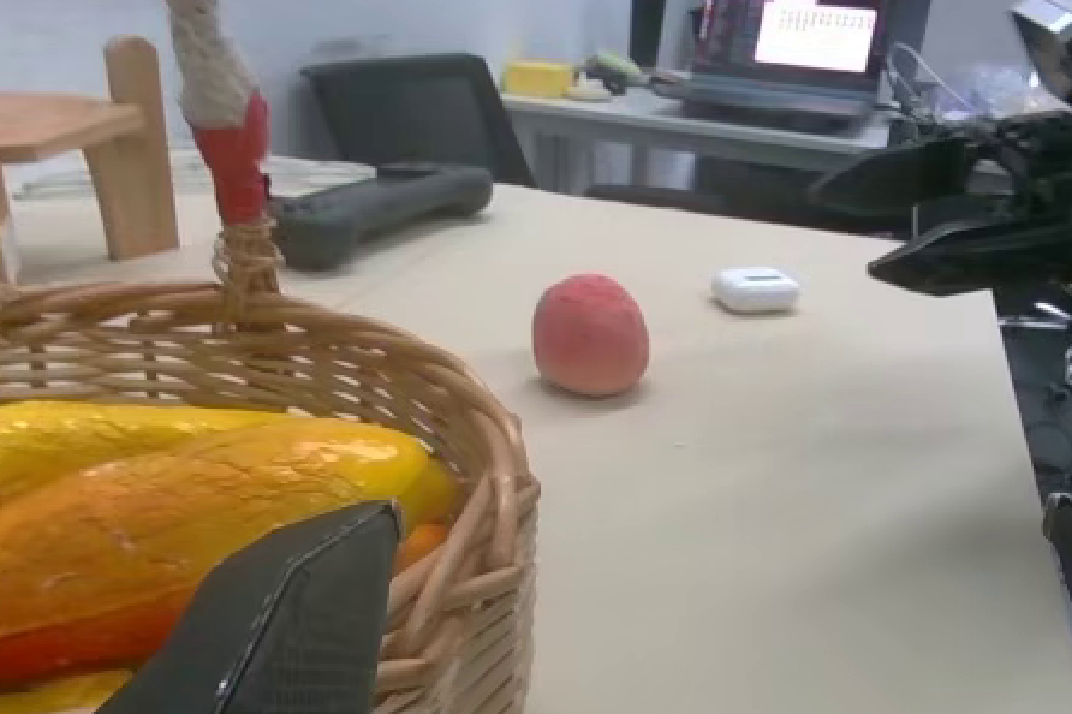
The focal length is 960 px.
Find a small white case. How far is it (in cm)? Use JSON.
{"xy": [758, 292], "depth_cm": 63.0}
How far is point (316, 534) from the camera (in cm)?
8.6
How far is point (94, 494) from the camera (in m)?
0.21
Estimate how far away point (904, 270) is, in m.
0.37
